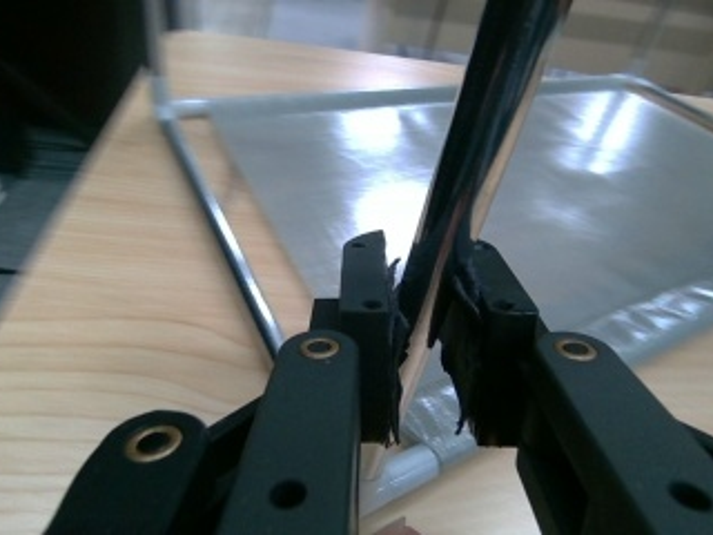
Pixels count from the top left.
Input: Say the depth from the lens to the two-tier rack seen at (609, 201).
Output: Approx. 31.8 cm.
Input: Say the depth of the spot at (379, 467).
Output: Approx. 15.2 cm.
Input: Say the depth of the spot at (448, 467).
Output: Approx. 16.2 cm.
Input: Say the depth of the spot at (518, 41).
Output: Approx. 7.0 cm.
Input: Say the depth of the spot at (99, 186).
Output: Approx. 24.7 cm.
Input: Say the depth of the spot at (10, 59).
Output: Approx. 114.9 cm.
